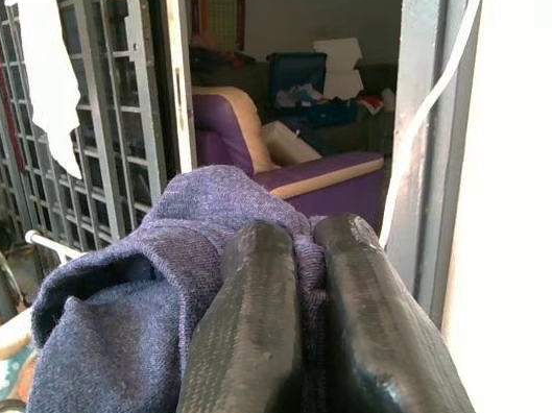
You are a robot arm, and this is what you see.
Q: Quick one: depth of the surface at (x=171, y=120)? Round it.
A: Roughly 120 cm.
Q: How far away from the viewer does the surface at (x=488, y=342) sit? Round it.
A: I'd say 65 cm.
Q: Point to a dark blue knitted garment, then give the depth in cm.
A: (x=132, y=316), 9 cm
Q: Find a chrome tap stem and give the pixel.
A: I can't spot any chrome tap stem.
